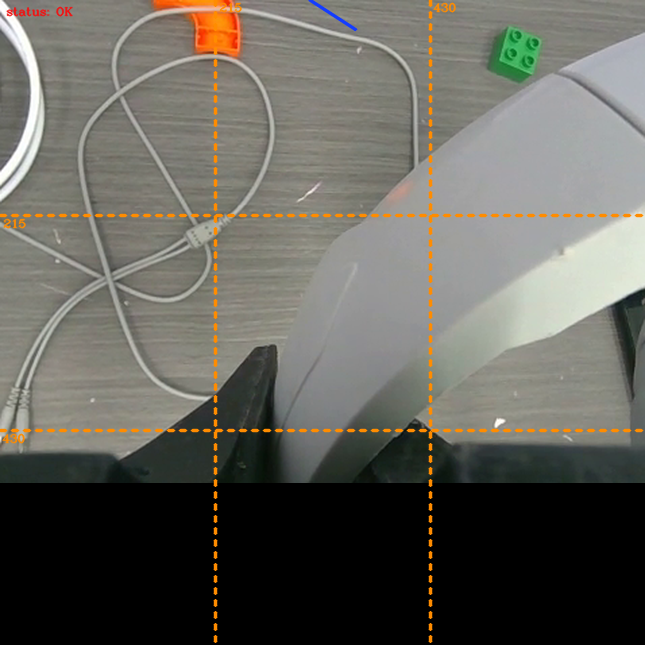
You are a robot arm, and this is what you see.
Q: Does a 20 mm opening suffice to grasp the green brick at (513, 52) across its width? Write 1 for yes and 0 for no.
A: 0
